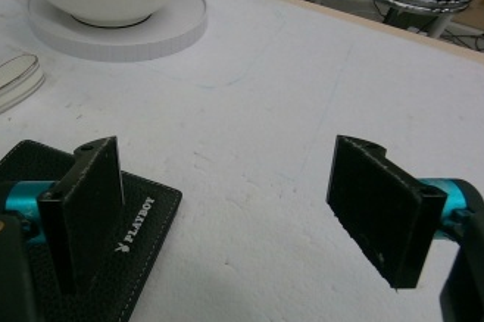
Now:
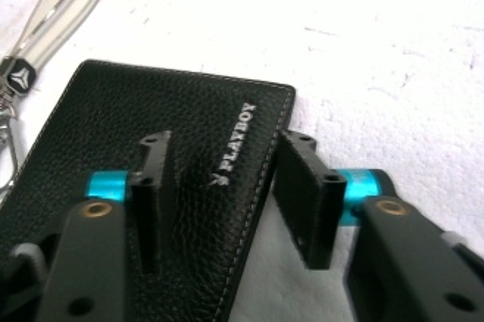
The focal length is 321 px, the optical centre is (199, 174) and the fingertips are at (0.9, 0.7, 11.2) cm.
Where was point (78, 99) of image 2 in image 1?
[14, 169]
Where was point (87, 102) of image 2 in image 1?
[22, 173]
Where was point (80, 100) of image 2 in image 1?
[16, 171]
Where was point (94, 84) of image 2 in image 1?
[31, 160]
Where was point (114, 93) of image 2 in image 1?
[47, 171]
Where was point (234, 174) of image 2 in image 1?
[133, 245]
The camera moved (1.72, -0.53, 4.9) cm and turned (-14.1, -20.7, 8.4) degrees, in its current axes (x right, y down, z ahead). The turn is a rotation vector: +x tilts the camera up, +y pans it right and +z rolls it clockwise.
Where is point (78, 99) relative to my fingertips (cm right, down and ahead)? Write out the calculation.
Match in image 1: (14, 169)
Lens distortion: small
Without the rotation = (14, 169) rotated by (14.1, 20.7, -8.4) degrees = (140, 110)
Disparity in x = 140 − 78 = 62 px
Pixels from centre = 140 − 199 = -59 px
Depth = (focal length × move right − pixels from centre × move ahead) ÷ disparity = (321 × 1.72 − (-59) × 4.9) ÷ 62 = (552.12 − (-289.1)) ÷ 62 = 841.22 ÷ 62 = 13.6 cm
Right of the camera = (x − centre x) × depth ÷ focal length = (78 − 199) × 13.6 ÷ 321 = -5.1 cm
Down from the camera = (y − centre y) × depth ÷ focal length = (99 − 174) × 13.6 ÷ 321 = -3.2 cm
Offset = (right, down, depth) − fingertips = (-5.1, -3.2, 13.6) − (0.9, 0.7, 11.2) = (-6.0, -3.9, 2.4) cm
Is that point where the fingertips would close? no
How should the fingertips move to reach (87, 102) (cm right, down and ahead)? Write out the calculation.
Match in image 1: (22, 173)
Lens distortion: small
Without the rotation = (22, 173) rotated by (14.1, 20.7, -8.4) degrees = (147, 112)
Disparity in x = 147 − 87 = 60 px
Pixels from centre = 147 − 199 = -52 px
Depth = (focal length × move right − pixels from centre × move ahead) ÷ disparity = (321 × 1.72 − (-52) × 4.9) ÷ 60 = (552.12 − (-254.8)) ÷ 60 = 806.92 ÷ 60 = 13.4 cm
Right of the camera = (x − centre x) × depth ÷ focal length = (87 − 199) × 13.4 ÷ 321 = -4.7 cm
Down from the camera = (y − centre y) × depth ÷ focal length = (102 − 174) × 13.4 ÷ 321 = -3.0 cm
Offset = (right, down, depth) − fingertips = (-4.7, -3.0, 13.4) − (0.9, 0.7, 11.2) = (-5.6, -3.7, 2.2) cm
Is that point where the fingertips would close? no
